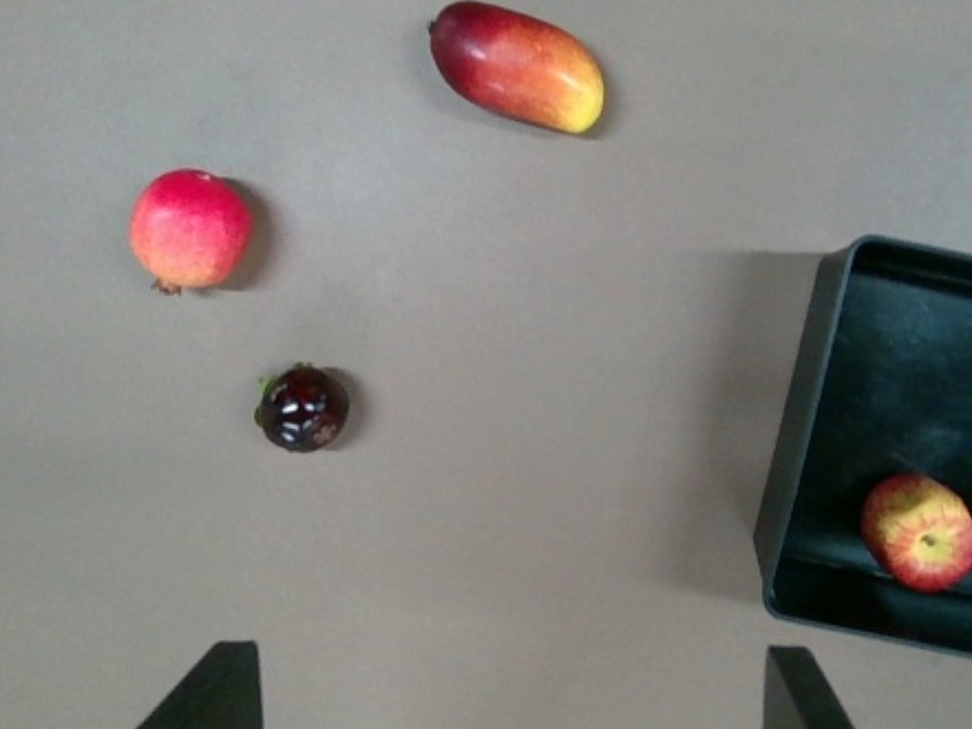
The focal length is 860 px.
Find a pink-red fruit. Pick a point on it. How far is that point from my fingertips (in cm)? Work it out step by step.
Where the fingertips would meet: at (512, 690), depth ≈ 16.4 cm
Pink-red fruit: at (193, 224), depth ≈ 55.4 cm
Forward = object depth - fingertip depth = 55.4 - 16.4 = 39.0 cm
Right of the fingertips ≈ -23.2 cm
Down from the fingertips ≈ -15.5 cm
Distance = √(forward² + right² + down²) = √(39.0² + (-23.2)² + (-15.5)²) = 48.0 cm
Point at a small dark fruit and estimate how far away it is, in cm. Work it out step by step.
Pixel: (301, 414)
Edges: (282, 447), (321, 370)
Apparent size = √((321 - 282)² + (447 - 370)²) = 86 px
Actual size ≈ 5.9 cm
Depth = focal length × actual size / apparent size = 860 × 5.9 / 86 = 59.0 cm
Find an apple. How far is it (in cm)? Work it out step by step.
Pixel: (915, 524)
Edges: (885, 566), (955, 495)
Apparent size = √((955 - 885)² + (566 - 495)²) = 100 px
Actual size ≈ 6.5 cm
Depth = focal length × actual size / apparent size = 860 × 6.5 / 100 = 55.9 cm
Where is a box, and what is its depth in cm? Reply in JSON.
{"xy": [935, 358], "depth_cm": 60.5}
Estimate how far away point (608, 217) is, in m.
0.603
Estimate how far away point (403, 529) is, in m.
0.642
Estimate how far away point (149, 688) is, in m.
0.670
